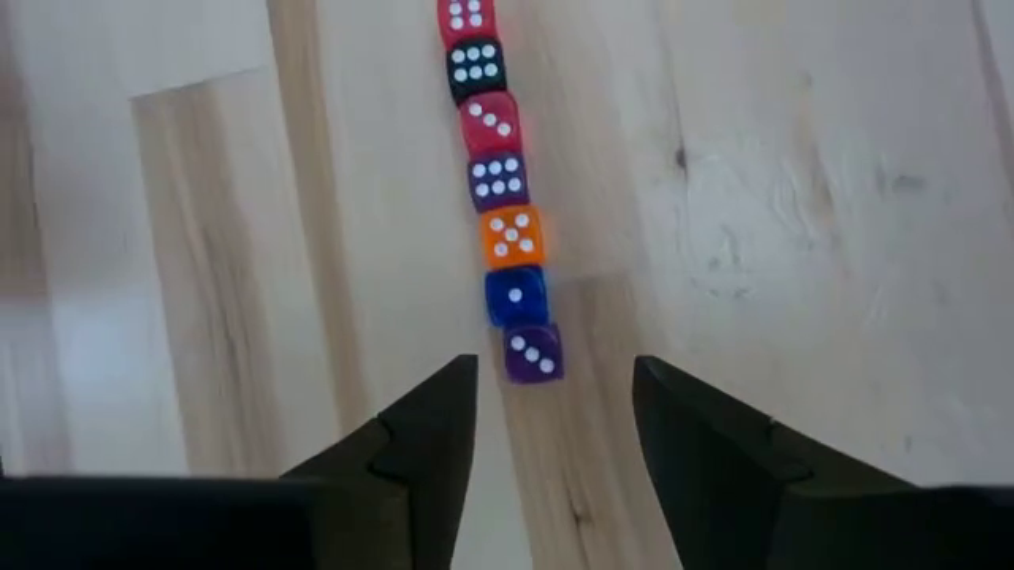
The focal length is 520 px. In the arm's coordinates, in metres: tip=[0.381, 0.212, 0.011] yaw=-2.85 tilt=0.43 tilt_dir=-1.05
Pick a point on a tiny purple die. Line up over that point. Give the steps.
Tiny purple die: pixel (533, 349)
Spot straight below the gripper: (560, 369)
Offset right in the image ≈ -0.006 m
Offset up in the image ≈ 0.004 m
Image right, in the arm's axes = (cos(yaw), sin(yaw)) = (cos(-2.85), sin(-2.85)) = (-0.958, -0.287)
Image up, in the arm's axes = (-sin(yaw), cos(yaw)) = (0.287, -0.958)
Move = offset right × image right + offset up × image up = -0.006 × (-0.958, -0.287) + 0.004 × (0.287, -0.958) = (0.007, -0.002) m
Target = tip + move = (0.381, 0.212) + (0.007, -0.002) = (0.388, 0.210) m
Distance to move = √(0.007² + (-0.002)²) = 0.007 m
Lined up before the move (within 0.02 m)? 0.007 < 0.02, so yes
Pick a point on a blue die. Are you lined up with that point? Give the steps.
Blue die: pixel (515, 285)
Spot straight below the gripper: (560, 369)
Offset right in the image ≈ -0.010 m
Offset up in the image ≈ 0.019 m
Image right, in the arm's axes = (cos(yaw), sin(yaw)) = (cos(-2.85), sin(-2.85)) = (-0.958, -0.287)
Image up, in the arm's axes = (-sin(yaw), cos(yaw)) = (0.287, -0.958)
Move = offset right × image right + offset up × image up = -0.010 × (-0.958, -0.287) + 0.019 × (0.287, -0.958) = (0.015, -0.015) m
Target = tip + move = (0.381, 0.212) + (0.015, -0.015) = (0.396, 0.197) m
Distance to move = √(0.015² + (-0.015)²) = 0.021 m
Lined up (within 0.02 m)? 0.021 ≥ 0.02, so no
